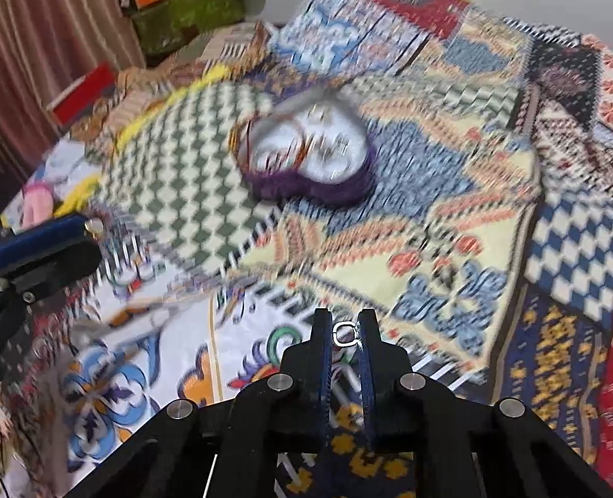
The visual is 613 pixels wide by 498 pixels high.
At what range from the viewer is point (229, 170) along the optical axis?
270 mm

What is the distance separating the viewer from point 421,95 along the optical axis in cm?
27.8

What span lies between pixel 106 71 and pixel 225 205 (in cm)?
115.0

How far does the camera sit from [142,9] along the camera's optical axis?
1091 millimetres

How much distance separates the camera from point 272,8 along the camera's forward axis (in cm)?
134.3

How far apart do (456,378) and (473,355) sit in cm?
1.8

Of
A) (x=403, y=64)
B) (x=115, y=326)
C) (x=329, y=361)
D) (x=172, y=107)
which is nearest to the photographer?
(x=329, y=361)

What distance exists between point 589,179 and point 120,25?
1974mm

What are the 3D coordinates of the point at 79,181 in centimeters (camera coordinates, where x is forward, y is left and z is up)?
(59.8, 53.2, 14.9)

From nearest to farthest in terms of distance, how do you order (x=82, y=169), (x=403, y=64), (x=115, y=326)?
(x=115, y=326) < (x=403, y=64) < (x=82, y=169)

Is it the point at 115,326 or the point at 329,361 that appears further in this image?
the point at 115,326

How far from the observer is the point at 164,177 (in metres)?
0.268

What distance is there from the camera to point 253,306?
163 millimetres

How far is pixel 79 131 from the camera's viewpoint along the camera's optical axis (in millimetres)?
711

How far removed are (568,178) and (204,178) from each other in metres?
0.324

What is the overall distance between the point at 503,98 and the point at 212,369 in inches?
14.10

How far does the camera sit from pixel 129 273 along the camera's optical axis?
0.221 metres

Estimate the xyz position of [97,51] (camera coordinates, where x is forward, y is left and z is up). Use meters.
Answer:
(1.213, 1.165, 1.035)

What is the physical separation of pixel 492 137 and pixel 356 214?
142 millimetres

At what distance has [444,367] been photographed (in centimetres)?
12.8

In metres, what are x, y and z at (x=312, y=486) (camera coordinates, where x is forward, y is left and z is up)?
(0.104, 0.000, -0.096)

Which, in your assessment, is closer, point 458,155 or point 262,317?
point 262,317

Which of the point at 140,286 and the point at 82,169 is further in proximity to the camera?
the point at 82,169
